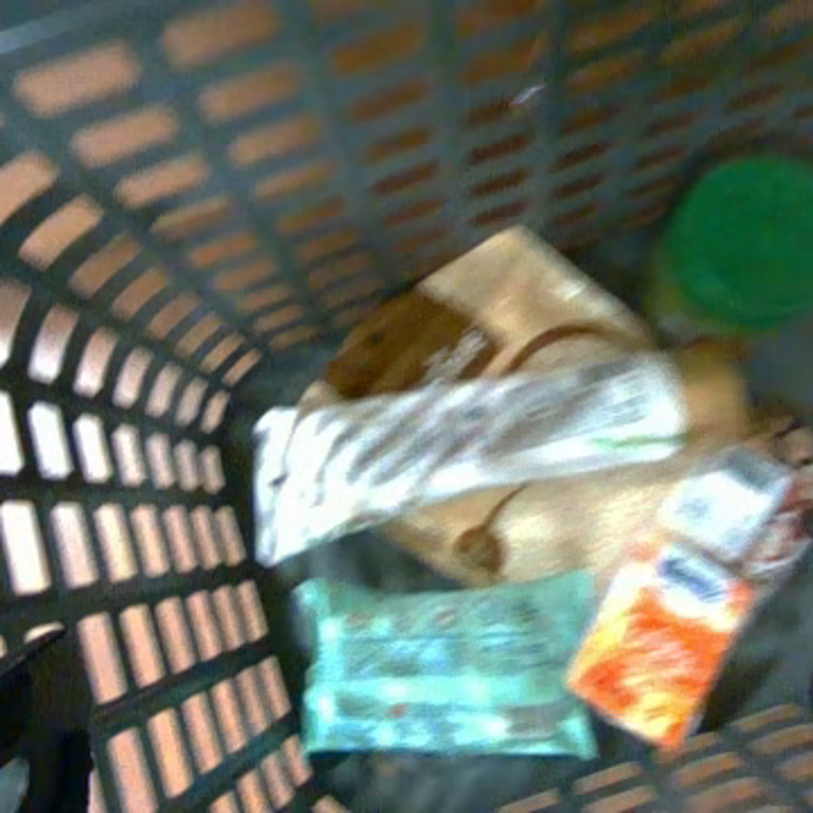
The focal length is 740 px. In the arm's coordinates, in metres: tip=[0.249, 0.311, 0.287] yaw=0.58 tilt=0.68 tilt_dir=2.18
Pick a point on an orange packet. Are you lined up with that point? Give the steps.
Orange packet: pixel (676, 606)
Going straight down, the gripper lands at: (466, 600)
Offset right in the image ~ 0.091 m
Offset up in the image ~ -0.002 m
Image right, in the arm's axes = (cos(yaw), sin(yaw)) = (cos(0.58), sin(0.58)) = (0.836, 0.548)
Image up, in the arm's axes = (-sin(yaw), cos(yaw)) = (-0.548, 0.836)
Move = offset right * image right + offset up * image up = 0.091 * (0.836, 0.548) + (-0.002) * (-0.548, 0.836) = (0.077, 0.048) m
Target = tip + move = (0.249, 0.311) + (0.077, 0.048) = (0.326, 0.359) m
Distance to move = sqrt(0.077**2 + 0.048**2) = 0.091 m
Lined up (within 0.02 m)? 0.091 >= 0.02, so no
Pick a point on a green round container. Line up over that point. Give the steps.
Green round container: pixel (753, 251)
Going straight down, the gripper lands at: (466, 600)
Offset right in the image ~ 0.117 m
Offset up in the image ~ 0.141 m
Image right, in the arm's axes = (cos(yaw), sin(yaw)) = (cos(0.58), sin(0.58)) = (0.836, 0.548)
Image up, in the arm's axes = (-sin(yaw), cos(yaw)) = (-0.548, 0.836)
Move = offset right * image right + offset up * image up = 0.117 * (0.836, 0.548) + 0.141 * (-0.548, 0.836) = (0.021, 0.182) m
Target = tip + move = (0.249, 0.311) + (0.021, 0.182) = (0.270, 0.493) m
Distance to move = sqrt(0.021**2 + 0.182**2) = 0.183 m
Lined up before moving (within 0.02 m)? 0.183 >= 0.02, so no
